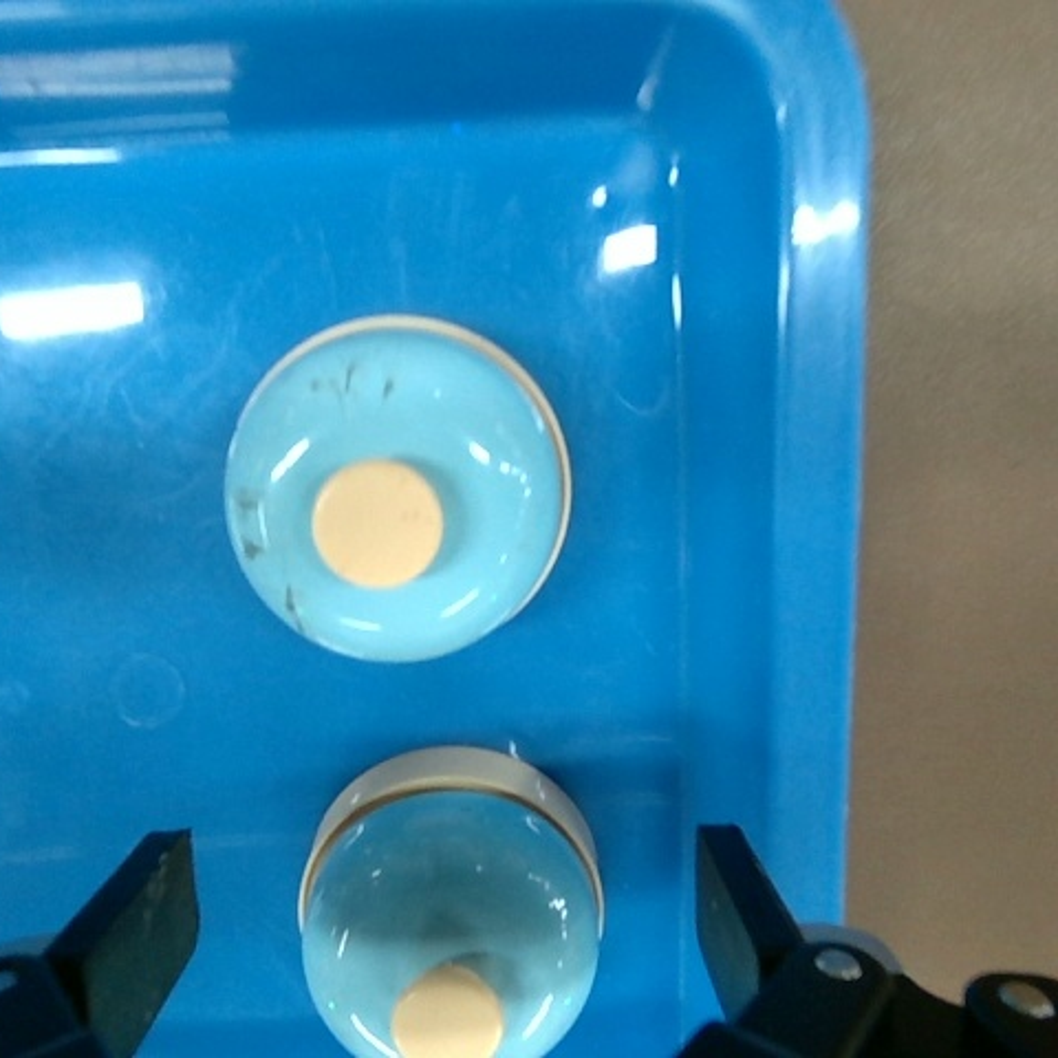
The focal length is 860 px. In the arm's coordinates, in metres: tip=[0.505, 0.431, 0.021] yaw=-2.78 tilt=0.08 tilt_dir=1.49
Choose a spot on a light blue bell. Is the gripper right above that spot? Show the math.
Light blue bell: pixel (452, 904)
Spot straight below the gripper: (445, 842)
Gap right in the picture ≈ 0.003 m
Gap up in the picture ≈ -0.004 m
Picture right, in the arm's axes = (cos(yaw), sin(yaw)) = (cos(-2.78), sin(-2.78)) = (-0.935, -0.354)
Picture up, in the arm's axes = (-sin(yaw), cos(yaw)) = (0.354, -0.935)
Move = gap right × picture right + gap up × picture up = 0.003 × (-0.935, -0.354) + (-0.004) × (0.354, -0.935) = (-0.004, 0.003) m
Target = tip + move = (0.505, 0.431) + (-0.004, 0.003) = (0.501, 0.434) m
Distance to move = √((-0.004)² + 0.003²) = 0.005 m
Lined up (within 0.02 m)? 0.005 < 0.02, so yes
